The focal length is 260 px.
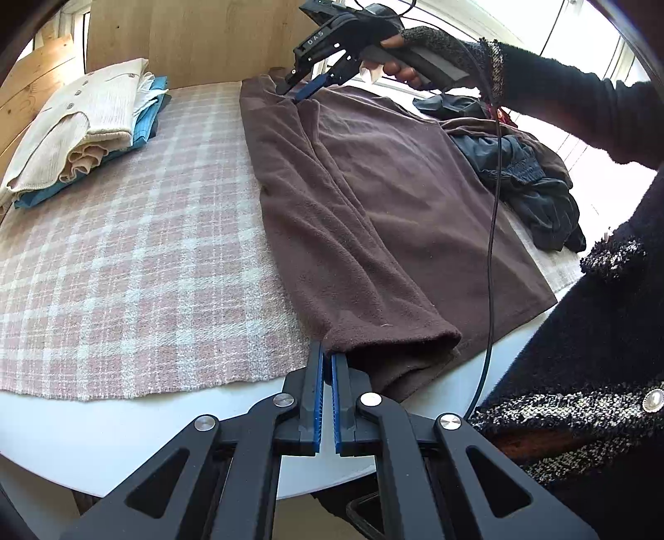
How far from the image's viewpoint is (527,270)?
251 mm

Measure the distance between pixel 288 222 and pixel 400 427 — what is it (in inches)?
6.08

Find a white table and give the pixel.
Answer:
(125, 436)

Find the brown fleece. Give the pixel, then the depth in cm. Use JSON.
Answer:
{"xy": [394, 200], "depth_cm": 25.5}

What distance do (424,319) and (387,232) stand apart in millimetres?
101

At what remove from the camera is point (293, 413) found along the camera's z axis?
0.075 meters

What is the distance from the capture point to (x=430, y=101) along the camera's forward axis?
1.734ft

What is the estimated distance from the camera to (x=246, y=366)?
0.145 meters

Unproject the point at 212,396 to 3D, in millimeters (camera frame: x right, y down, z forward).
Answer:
(-69, 70, 131)

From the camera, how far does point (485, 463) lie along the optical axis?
0.159 ft

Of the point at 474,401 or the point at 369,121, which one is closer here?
the point at 474,401

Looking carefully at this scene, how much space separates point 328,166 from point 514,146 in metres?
0.383

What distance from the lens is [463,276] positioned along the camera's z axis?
0.220 meters

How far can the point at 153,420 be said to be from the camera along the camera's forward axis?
0.112 metres

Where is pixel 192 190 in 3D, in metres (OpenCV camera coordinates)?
(-0.132, -0.087, 0.213)

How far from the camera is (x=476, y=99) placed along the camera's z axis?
20.40 inches

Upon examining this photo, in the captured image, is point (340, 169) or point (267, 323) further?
point (340, 169)

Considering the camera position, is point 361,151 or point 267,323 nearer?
point 267,323

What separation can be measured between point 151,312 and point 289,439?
14.1 centimetres
